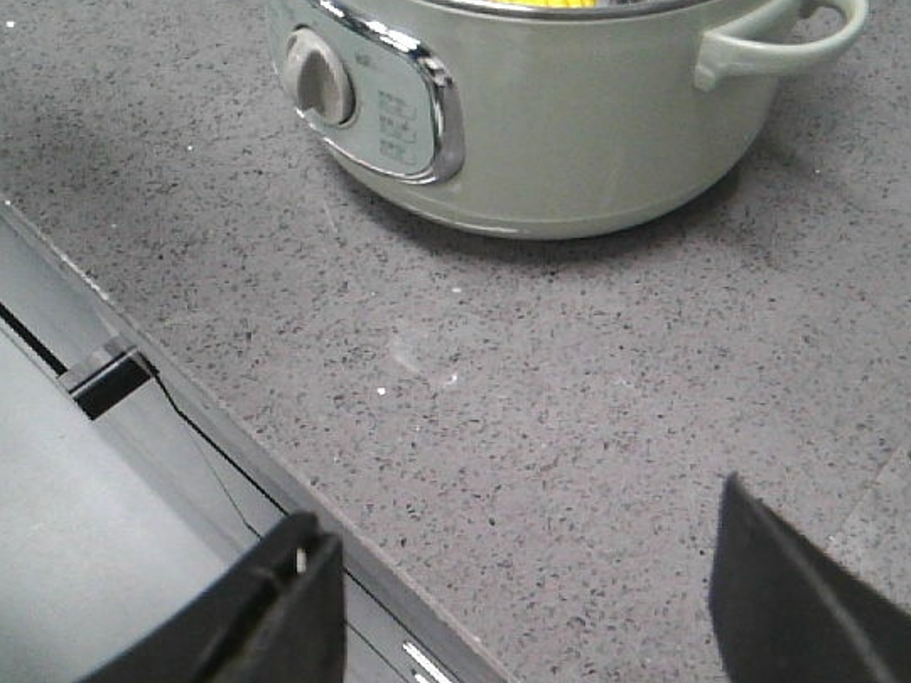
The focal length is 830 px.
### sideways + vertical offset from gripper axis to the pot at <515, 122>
Left by 0.2 cm; up by 3.7 cm.

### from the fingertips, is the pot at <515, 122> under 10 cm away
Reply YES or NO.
NO.

